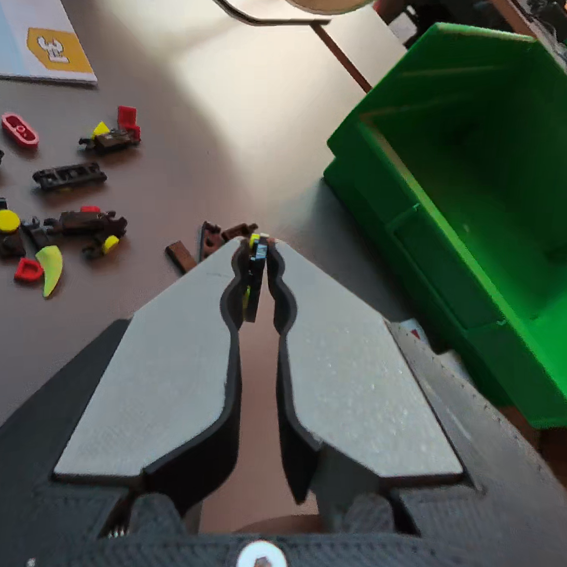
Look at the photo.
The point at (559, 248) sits 18 inches from the camera.
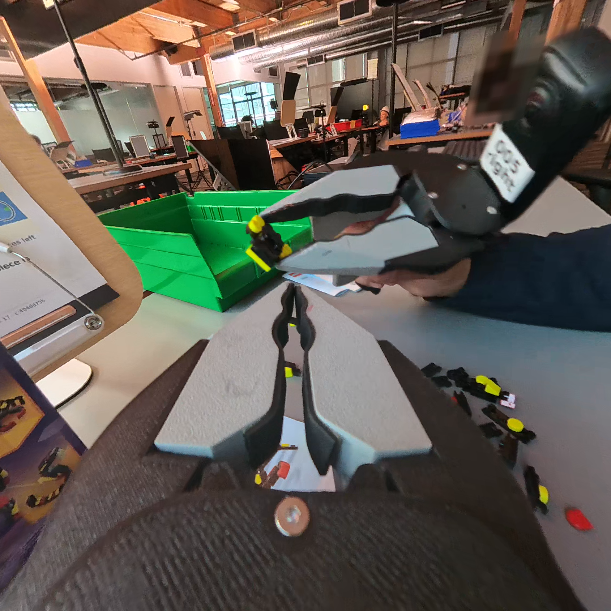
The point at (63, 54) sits 195 inches from the camera.
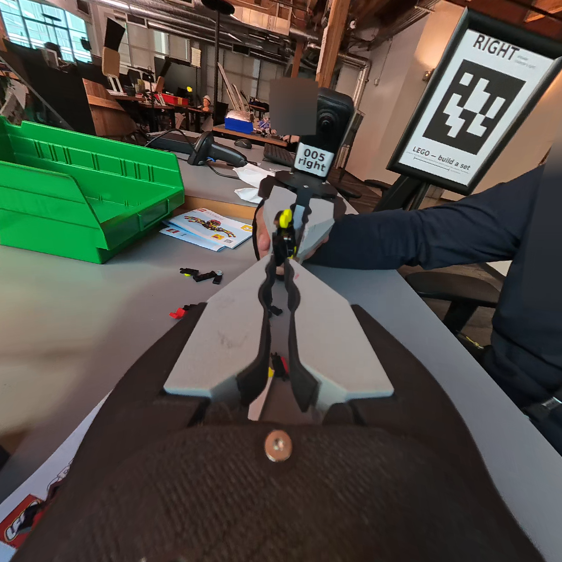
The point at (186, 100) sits 184 inches from the camera.
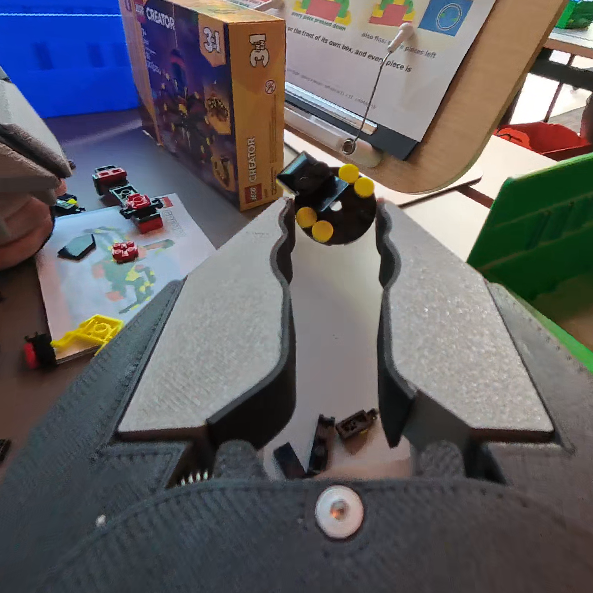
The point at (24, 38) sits 15 inches from the camera.
